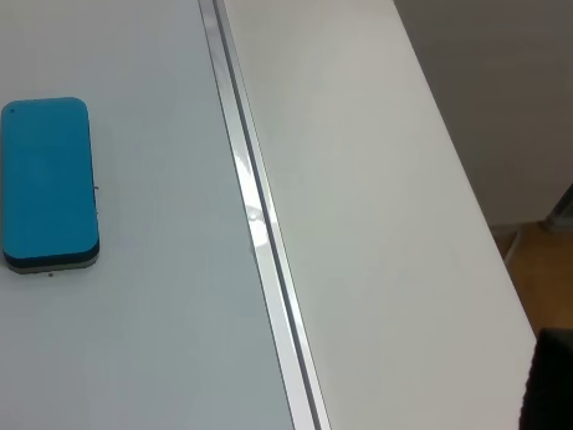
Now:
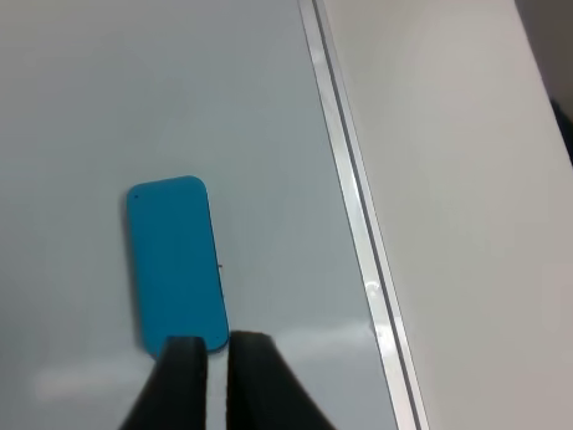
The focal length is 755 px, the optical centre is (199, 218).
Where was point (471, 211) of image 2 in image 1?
[353, 159]
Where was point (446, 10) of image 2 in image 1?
[331, 3]
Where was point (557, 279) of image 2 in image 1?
[435, 220]
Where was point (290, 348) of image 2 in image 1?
[164, 263]
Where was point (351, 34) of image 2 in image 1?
[242, 9]
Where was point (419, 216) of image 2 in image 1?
[302, 159]
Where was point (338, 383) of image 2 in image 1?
[214, 298]
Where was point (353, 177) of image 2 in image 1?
[239, 120]
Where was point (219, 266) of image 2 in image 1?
[95, 188]
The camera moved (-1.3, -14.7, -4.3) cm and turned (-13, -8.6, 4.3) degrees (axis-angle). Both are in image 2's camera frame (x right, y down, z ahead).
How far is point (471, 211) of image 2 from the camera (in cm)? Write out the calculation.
In image 1: (353, 159)
Lens distortion: small
With the camera's turn undone = (353, 159) rotated by (13, 8.6, -4.3) degrees = (475, -44)
Parallax in y = -44 - 211 = -255 px
Pixels from centre = -44 - 218 = -262 px
Depth = (focal length * move down - pixels from centre * move ahead) / parallax = (755 * (-14.7) - (-262) * (-4.3)) / (-255) = (-11098.5 - 1126.6) / (-255) = -12225.1 / (-255) = 47.9 cm
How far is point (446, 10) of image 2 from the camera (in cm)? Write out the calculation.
In image 1: (331, 3)
Lens distortion: small
With the camera's turn undone = (331, 3) rotated by (13, 8.6, -4.3) degrees = (446, -228)
Parallax in y = -228 - 10 = -238 px
Pixels from centre = -228 - 218 = -446 px
Depth = (focal length * move down - pixels from centre * move ahead) / parallax = (755 * (-14.7) - (-446) * (-4.3)) / (-238) = (-11098.5 - 1917.8) / (-238) = -13016.3 / (-238) = 54.7 cm
